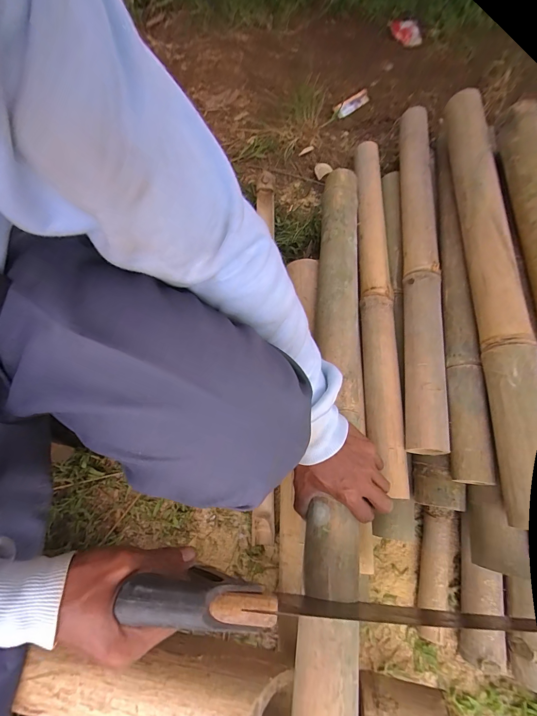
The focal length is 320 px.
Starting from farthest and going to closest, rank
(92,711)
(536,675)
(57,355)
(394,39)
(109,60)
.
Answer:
(394,39) → (536,675) → (92,711) → (57,355) → (109,60)

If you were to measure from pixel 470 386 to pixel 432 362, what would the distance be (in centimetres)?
5.8

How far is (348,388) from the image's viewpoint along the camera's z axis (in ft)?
1.444

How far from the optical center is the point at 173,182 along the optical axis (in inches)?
7.52

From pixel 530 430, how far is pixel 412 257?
308 mm

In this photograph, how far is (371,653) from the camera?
1.545ft

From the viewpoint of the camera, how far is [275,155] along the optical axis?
0.779 metres

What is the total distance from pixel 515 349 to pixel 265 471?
374mm

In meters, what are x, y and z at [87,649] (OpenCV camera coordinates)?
(-0.132, 0.213, 0.233)

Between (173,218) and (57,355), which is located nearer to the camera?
(173,218)

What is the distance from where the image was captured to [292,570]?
432mm

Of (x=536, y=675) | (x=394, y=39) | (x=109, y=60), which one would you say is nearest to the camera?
(x=109, y=60)

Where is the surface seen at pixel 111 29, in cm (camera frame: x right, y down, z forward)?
(-7.1, -14.8, 14.4)

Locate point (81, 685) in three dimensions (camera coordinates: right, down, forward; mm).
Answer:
(-200, 351, 343)

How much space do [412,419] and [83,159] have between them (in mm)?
445

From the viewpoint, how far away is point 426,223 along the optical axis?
1.802 ft

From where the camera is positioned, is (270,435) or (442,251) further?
(442,251)

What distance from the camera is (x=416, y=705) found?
320 mm

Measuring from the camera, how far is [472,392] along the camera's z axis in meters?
0.438

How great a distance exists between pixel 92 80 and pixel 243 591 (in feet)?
1.128

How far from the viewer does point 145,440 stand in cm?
20.5

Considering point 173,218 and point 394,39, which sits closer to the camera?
point 173,218

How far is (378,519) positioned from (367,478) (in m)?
0.148
